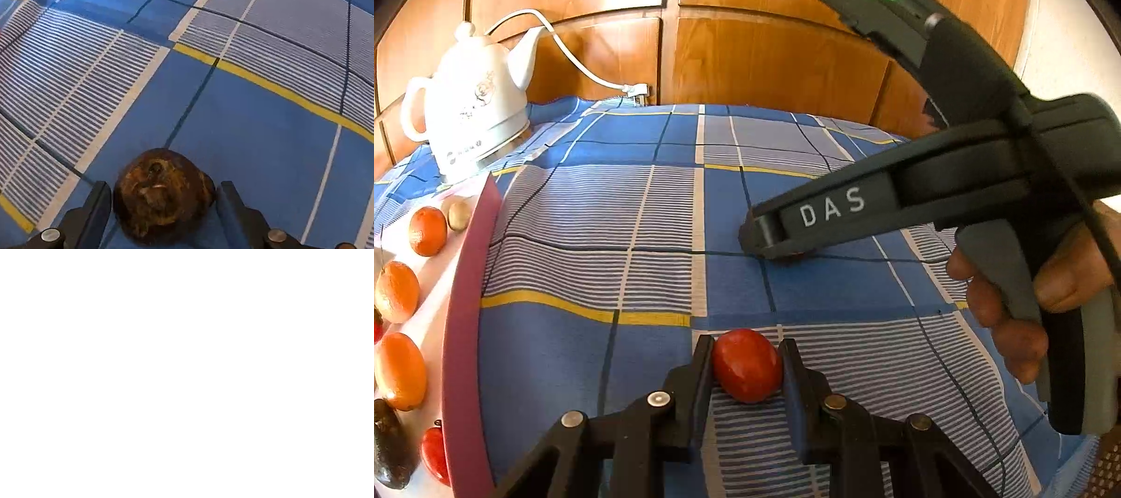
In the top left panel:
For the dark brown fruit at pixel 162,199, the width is 44 millimeters.
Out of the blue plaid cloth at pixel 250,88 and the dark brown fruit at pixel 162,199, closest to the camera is the dark brown fruit.
